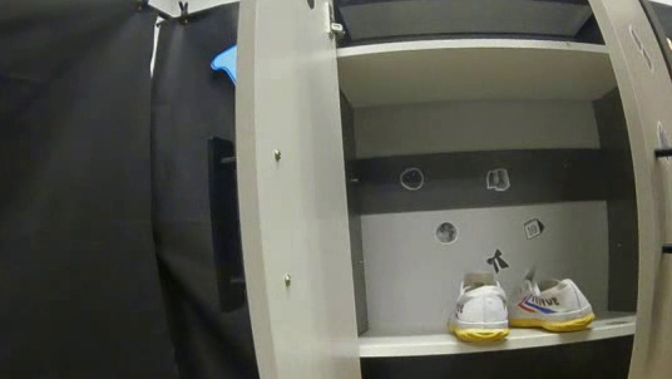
How far back from the lens is the shoe cabinet at (472, 175)? Measure in inches. Answer in JSON.
Answer:
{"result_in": 28.1}
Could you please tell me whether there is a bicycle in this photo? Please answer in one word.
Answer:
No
I want to know how far pixel (63, 305) is from the shoe cabinet at (472, 175). Measure in inches. Answer in JSON.
Answer:
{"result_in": 34.9}
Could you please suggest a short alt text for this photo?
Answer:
White shoes on a cabinet shelf
What is the Euclidean distance between pixel (431, 89) and pixel (349, 93)? Measure in inches. Answer in JSON.
Answer:
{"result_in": 5.3}
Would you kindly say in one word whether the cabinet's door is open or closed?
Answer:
Open
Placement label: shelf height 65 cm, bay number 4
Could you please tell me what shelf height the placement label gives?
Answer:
The placement label gives a shelf height of 65 cm.
distance from pixel (383, 265) to pixel (374, 274)? Measure in inches. Answer in JSON.
Answer:
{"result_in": 1.0}
